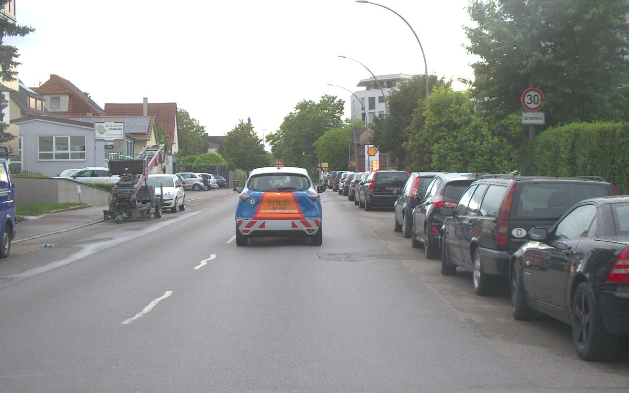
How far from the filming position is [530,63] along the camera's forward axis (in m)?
28.3

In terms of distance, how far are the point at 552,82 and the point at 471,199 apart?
14.6 meters

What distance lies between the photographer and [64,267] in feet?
58.6

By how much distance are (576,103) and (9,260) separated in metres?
15.2

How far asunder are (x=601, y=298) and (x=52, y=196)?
123ft

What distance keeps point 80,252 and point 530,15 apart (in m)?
13.3

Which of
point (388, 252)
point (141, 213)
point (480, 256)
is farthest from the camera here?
point (141, 213)

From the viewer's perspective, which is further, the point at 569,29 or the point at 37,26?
the point at 37,26

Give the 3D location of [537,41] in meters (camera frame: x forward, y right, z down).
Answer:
(27.87, 5.58, -3.74)

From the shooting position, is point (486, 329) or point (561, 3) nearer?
point (486, 329)

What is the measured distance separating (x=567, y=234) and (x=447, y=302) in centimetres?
247

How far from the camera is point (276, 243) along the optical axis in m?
21.5

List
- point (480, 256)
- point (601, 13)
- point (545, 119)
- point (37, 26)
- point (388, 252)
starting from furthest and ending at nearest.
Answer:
point (37, 26) → point (545, 119) → point (601, 13) → point (388, 252) → point (480, 256)

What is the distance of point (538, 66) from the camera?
1093 inches

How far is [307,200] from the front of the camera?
69.8 feet

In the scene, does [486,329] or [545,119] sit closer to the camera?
[486,329]

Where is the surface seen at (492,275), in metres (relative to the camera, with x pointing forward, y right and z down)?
(13.16, 2.11, 0.96)

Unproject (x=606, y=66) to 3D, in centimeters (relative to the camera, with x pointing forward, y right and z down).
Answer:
(2900, 759, -324)

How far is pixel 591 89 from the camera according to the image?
28.2 metres

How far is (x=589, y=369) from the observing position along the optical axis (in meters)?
8.29

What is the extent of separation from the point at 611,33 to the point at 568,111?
13.2 feet

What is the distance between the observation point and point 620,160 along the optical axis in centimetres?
2040

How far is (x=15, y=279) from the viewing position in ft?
52.4
